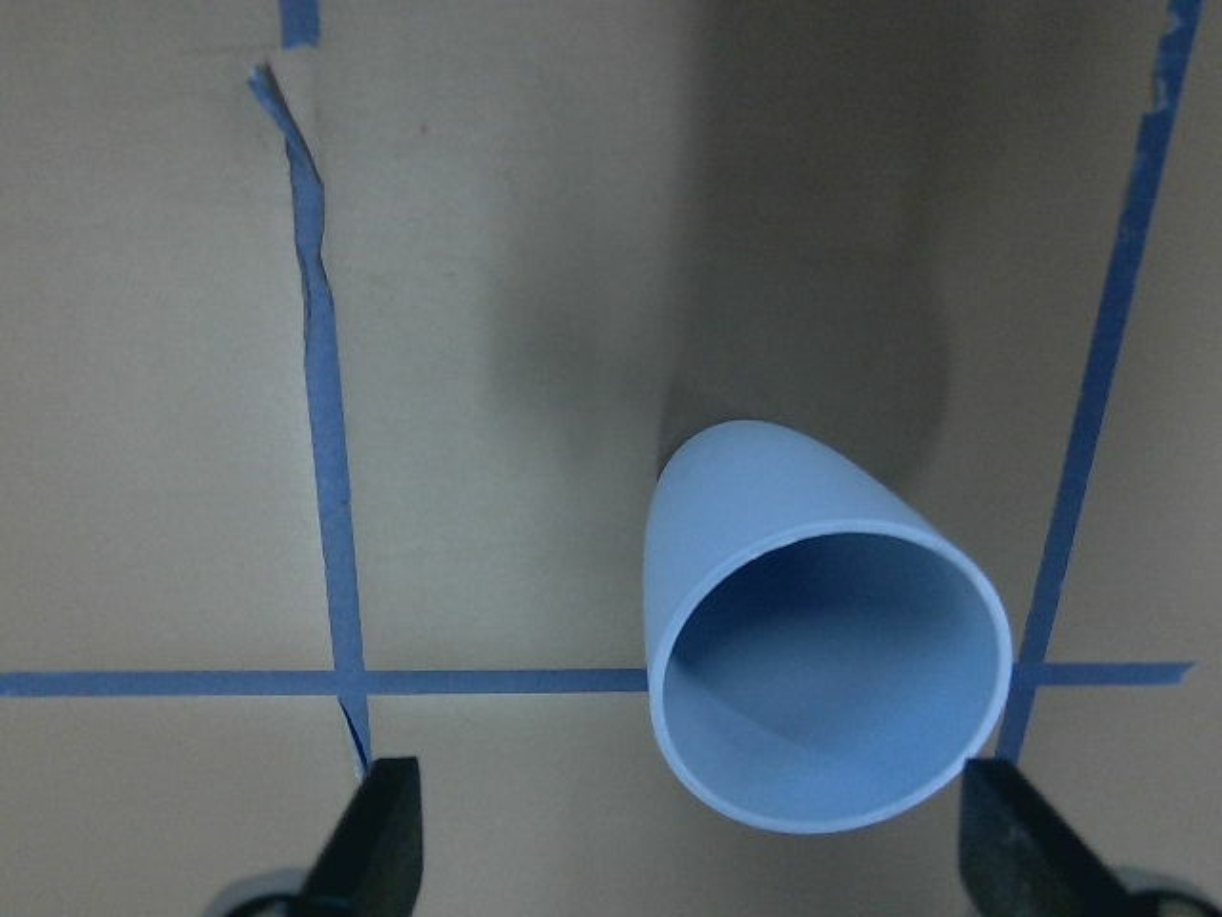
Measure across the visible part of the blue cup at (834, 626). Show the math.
Actual size ≈ 8.2 cm
Edge pixels: (646, 626), (1007, 626)
Size in pixels = 1007 − 646 = 361 px
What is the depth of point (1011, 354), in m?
0.260
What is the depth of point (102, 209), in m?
0.231
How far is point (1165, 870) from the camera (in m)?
0.348
